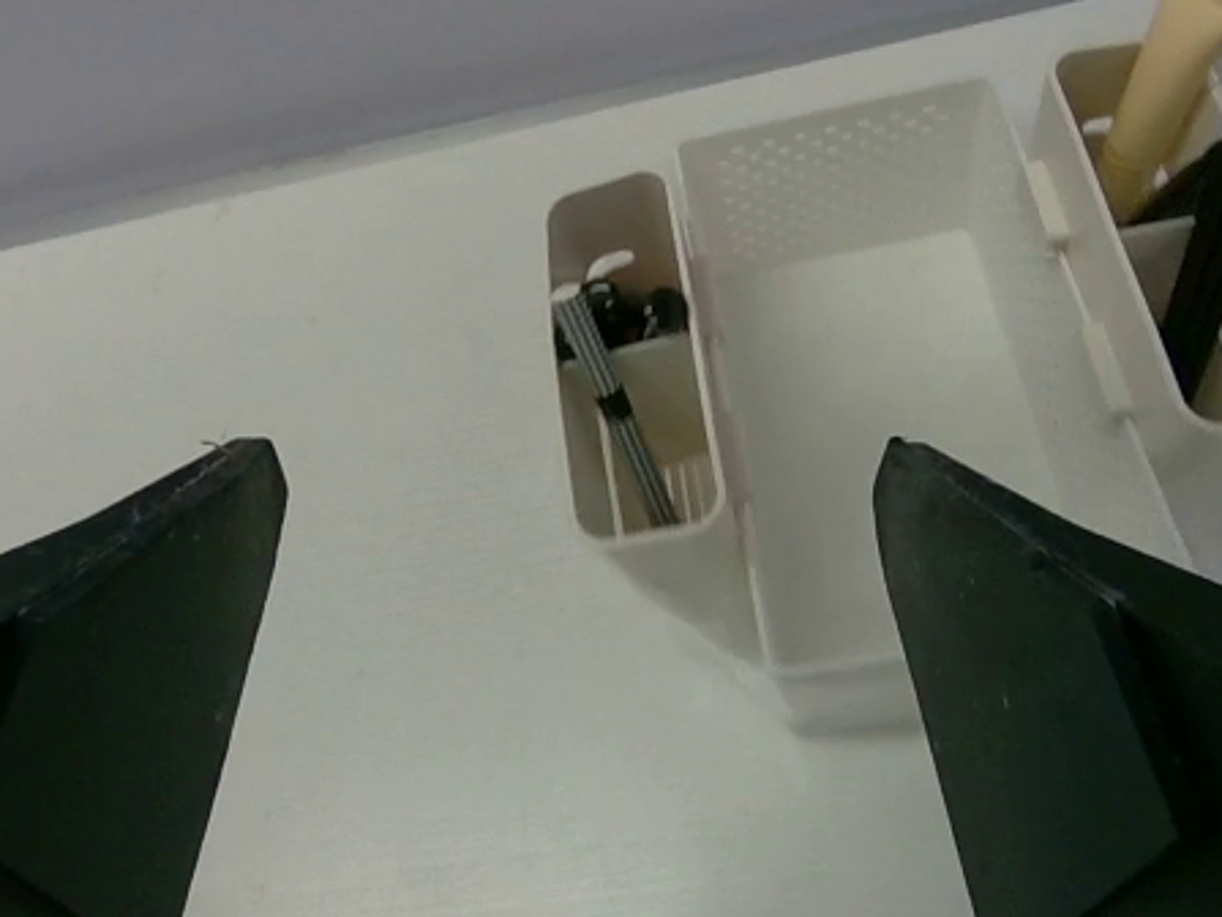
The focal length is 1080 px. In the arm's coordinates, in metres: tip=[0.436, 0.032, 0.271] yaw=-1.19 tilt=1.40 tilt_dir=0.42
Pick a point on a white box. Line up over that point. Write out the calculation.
White box: at (855, 156)
Where the gripper would land: (741, 765)
Offset right in the picture ≈ 0.066 m
Offset up in the picture ≈ 0.210 m
Picture right, in the arm's axes = (cos(yaw), sin(yaw)) = (cos(-1.19), sin(-1.19)) = (0.372, -0.928)
Picture up, in the arm's axes = (-sin(yaw), cos(yaw)) = (0.928, 0.372)
Move = offset right · picture right + offset up · picture up = 0.066 · (0.372, -0.928) + 0.210 · (0.928, 0.372) = (0.219, 0.017) m
Goal = tip + move = (0.436, 0.032) + (0.219, 0.017) = (0.655, 0.049) m
Distance to move = √(0.219² + 0.017²) = 0.220 m
Lined up before moving (within 0.02 m)? 0.220 ≥ 0.02, so no
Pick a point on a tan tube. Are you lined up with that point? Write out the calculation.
Tan tube: at (1171, 69)
Where the gripper would land: (741, 765)
Offset right in the picture ≈ 0.151 m
Offset up in the picture ≈ 0.165 m
Picture right, in the arm's axes = (cos(yaw), sin(yaw)) = (cos(-1.19), sin(-1.19)) = (0.372, -0.928)
Picture up, in the arm's axes = (-sin(yaw), cos(yaw)) = (0.928, 0.372)
Move = offset right · picture right + offset up · picture up = 0.151 · (0.372, -0.928) + 0.165 · (0.928, 0.372) = (0.209, -0.079) m
Goal = tip + move = (0.436, 0.032) + (0.209, -0.079) = (0.645, -0.047) m
Distance to move = √(0.209² + (-0.079)²) = 0.223 m
Lined up (within 0.02 m)? 0.223 ≥ 0.02, so no
